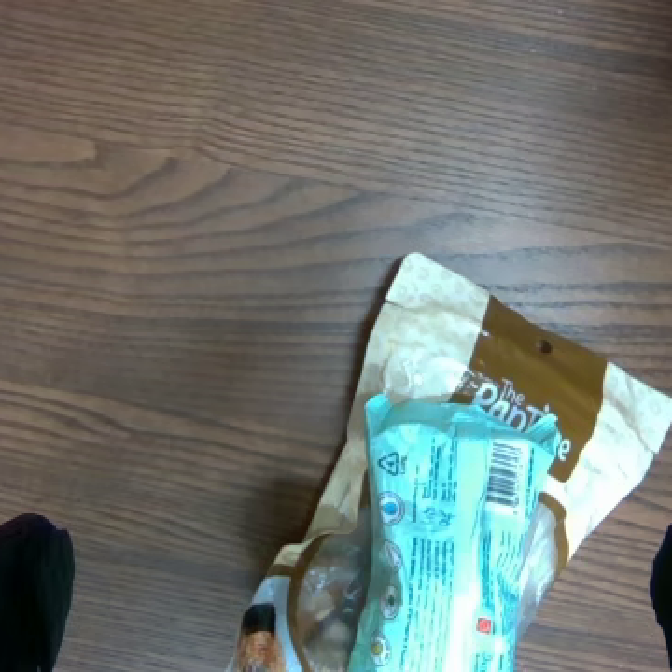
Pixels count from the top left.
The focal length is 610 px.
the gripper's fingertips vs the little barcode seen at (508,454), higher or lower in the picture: Lower
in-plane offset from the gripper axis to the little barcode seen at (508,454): Right by 6.3 centimeters and down by 7.8 centimeters
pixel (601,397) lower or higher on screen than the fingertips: Higher
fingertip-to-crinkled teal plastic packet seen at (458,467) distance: 15.5 centimeters
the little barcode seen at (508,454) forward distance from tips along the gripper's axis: 12.8 centimeters
